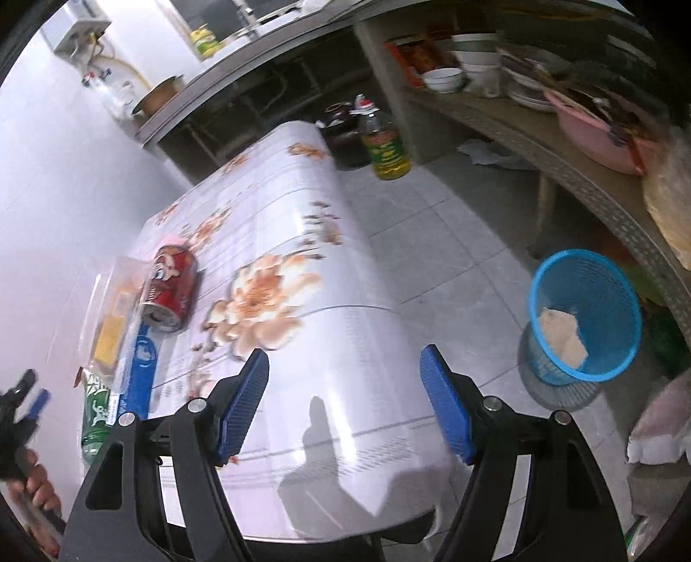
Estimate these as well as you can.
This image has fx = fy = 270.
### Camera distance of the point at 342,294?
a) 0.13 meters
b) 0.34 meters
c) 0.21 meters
c)

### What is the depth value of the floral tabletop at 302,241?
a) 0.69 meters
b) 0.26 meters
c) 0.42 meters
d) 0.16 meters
b)

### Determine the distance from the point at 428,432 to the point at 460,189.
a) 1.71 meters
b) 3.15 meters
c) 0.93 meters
c)

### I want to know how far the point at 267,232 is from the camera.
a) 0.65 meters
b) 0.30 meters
b)

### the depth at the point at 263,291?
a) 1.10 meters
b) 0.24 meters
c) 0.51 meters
b)

